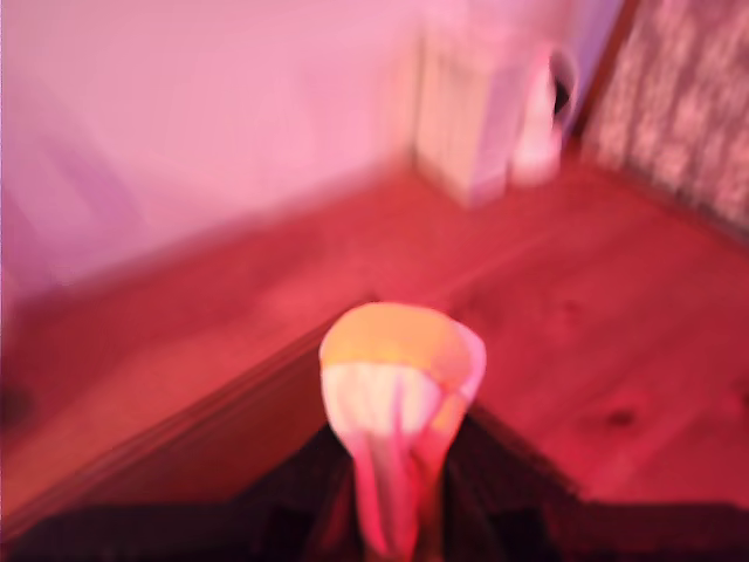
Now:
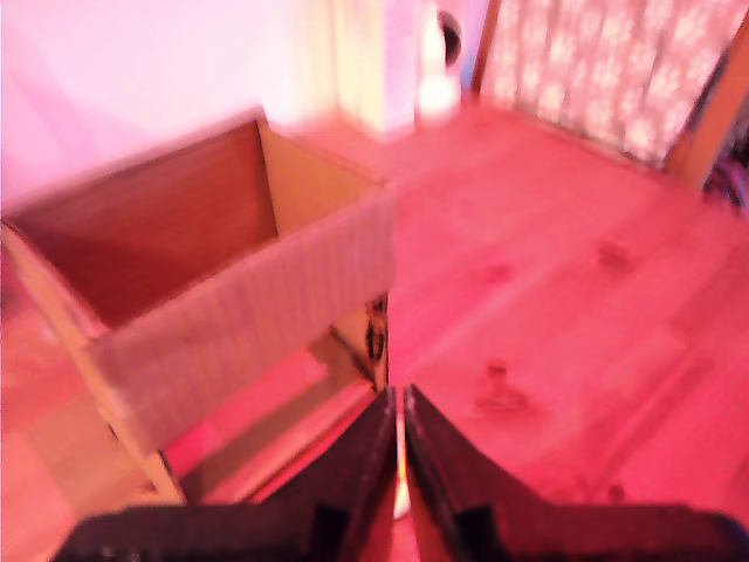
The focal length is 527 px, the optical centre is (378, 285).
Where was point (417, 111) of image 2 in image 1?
[509, 168]
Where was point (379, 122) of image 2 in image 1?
[465, 182]
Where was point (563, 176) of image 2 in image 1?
[687, 274]
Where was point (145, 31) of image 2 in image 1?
[212, 87]
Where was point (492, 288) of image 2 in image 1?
[608, 444]
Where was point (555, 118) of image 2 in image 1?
[674, 189]
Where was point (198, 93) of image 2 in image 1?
[265, 150]
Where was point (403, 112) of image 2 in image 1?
[494, 174]
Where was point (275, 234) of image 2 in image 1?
hidden
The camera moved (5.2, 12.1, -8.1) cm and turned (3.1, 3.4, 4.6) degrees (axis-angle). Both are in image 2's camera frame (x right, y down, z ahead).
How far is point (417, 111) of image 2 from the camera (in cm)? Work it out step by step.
In image 1: (509, 168)
Lens distortion: small
Without the rotation = (509, 168) rotated by (-3.1, -3.4, -4.6) degrees = (467, 190)
Parallax in y = 190 − 111 = 79 px
Pixels from centre = 190 − 285 = -95 px
Depth = (focal length × move down − pixels from centre × move ahead) ÷ parallax = (527 × 12.1 − (-95) × (-8.1)) ÷ 79 = (6376.7 − 769.5) ÷ 79 = 5607.2 ÷ 79 = 71.0 cm
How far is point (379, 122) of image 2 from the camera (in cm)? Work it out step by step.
In image 1: (465, 182)
Lens distortion: small
Without the rotation = (465, 182) rotated by (-3.1, -3.4, -4.6) degrees = (425, 207)
Parallax in y = 207 − 122 = 85 px
Pixels from centre = 207 − 285 = -78 px
Depth = (focal length × move down − pixels from centre × move ahead) ÷ parallax = (527 × 12.1 − (-78) × (-8.1)) ÷ 85 = (6376.7 − 631.8) ÷ 85 = 5744.9 ÷ 85 = 67.6 cm
